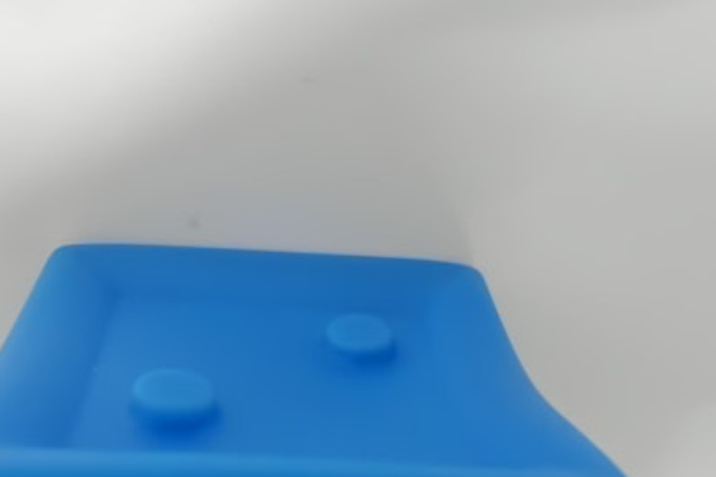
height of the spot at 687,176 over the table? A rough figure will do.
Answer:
0 mm
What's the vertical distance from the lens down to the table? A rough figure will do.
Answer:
110 mm
